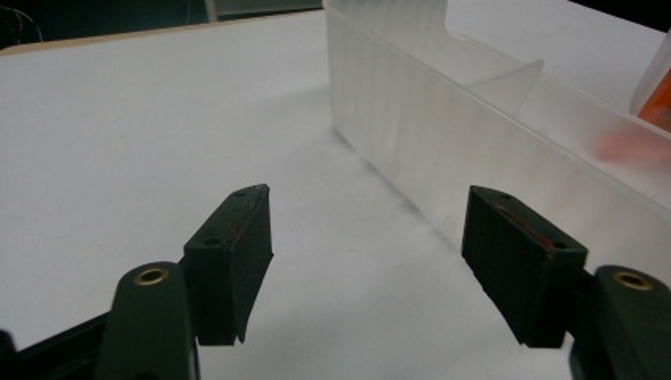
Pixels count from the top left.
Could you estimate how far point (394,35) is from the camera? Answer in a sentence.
The range from the camera to point (394,35) is 27.1 cm.
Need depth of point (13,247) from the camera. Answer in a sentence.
The scene depth at point (13,247) is 18.6 cm.
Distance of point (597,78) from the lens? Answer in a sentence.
In camera coordinates, point (597,78) has a depth of 36.9 cm.
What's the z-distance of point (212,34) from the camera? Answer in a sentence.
Point (212,34) has a depth from the camera of 39.3 cm.
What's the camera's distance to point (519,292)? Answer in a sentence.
Relative to the camera, point (519,292) sits at a depth of 7.8 cm.
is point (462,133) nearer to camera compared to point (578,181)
No
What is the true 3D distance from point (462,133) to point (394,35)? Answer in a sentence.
The distance from point (462,133) to point (394,35) is 15.0 cm.
